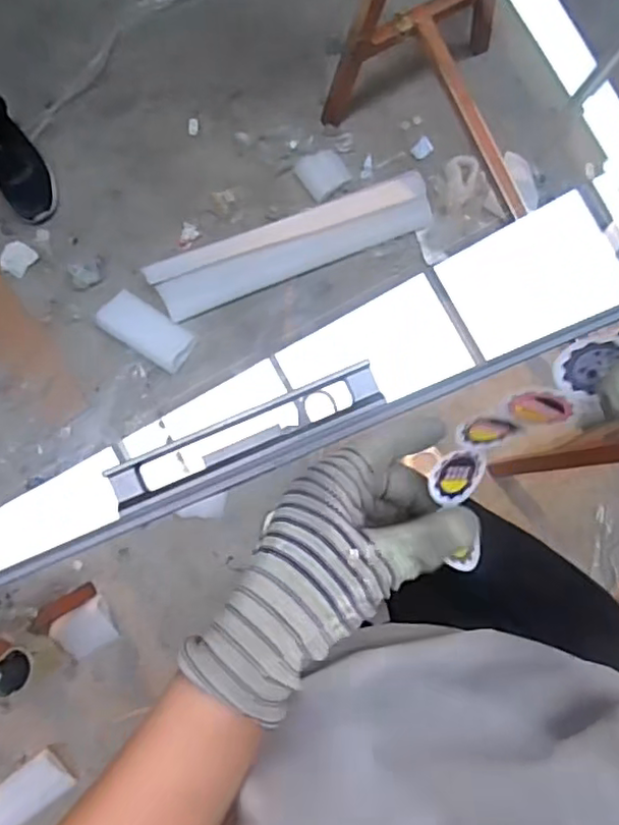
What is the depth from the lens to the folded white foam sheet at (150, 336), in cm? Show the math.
Opposite edges: (104, 305), (186, 359)
True size parallel to the image plane ≈ 19.9 cm
Apparent size = √((186 - 104)² + (359 - 305)²) = 98 px
Focal length ≈ 640 px
Depth = focal length · true size / apparent size = 640 · 19.9 / 98 = 130.0 cm
